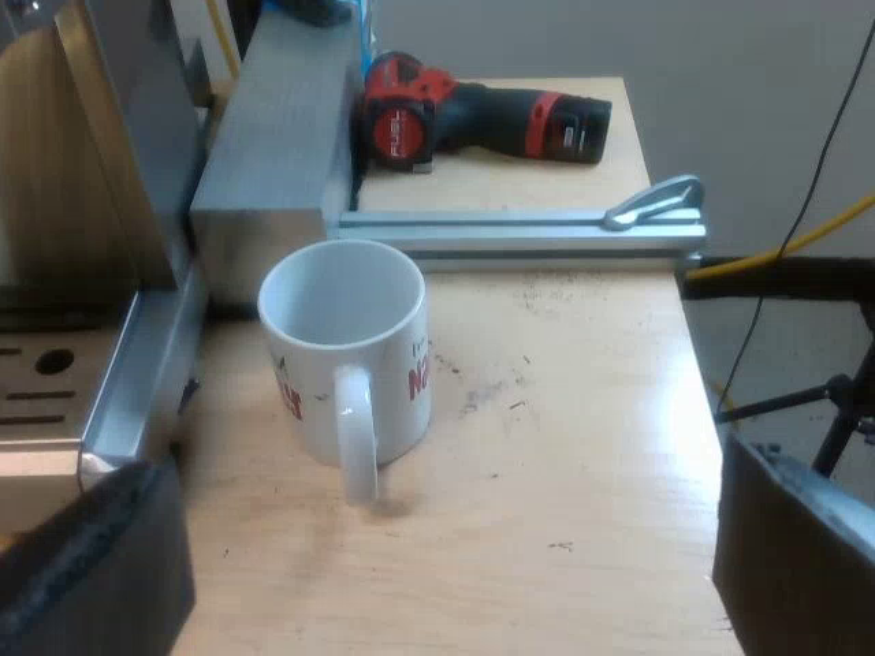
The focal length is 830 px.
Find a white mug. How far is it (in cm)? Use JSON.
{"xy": [346, 358], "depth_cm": 38.7}
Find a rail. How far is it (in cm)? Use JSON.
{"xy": [521, 233], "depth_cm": 55.7}
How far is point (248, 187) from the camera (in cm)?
50.3
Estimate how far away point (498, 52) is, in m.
1.358
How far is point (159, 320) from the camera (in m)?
0.457
